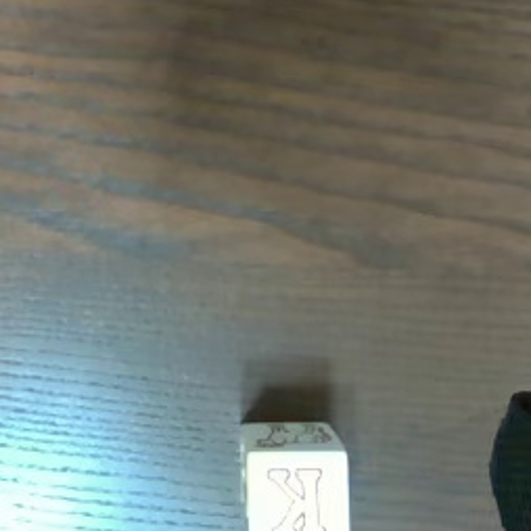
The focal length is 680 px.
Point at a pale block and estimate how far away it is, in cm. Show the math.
Pixel: (295, 458)
Opposite edges: (246, 488), (349, 484)
Span in pixels = √((349 - 246)² + (488 - 484)²) = 103 px
True span ≈ 3.1 cm
Depth = focal length × true span / span in pixels = 680 × 3.1 / 103 = 20.5 cm
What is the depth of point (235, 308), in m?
0.236
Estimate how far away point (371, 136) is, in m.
0.239
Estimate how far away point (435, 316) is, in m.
0.235
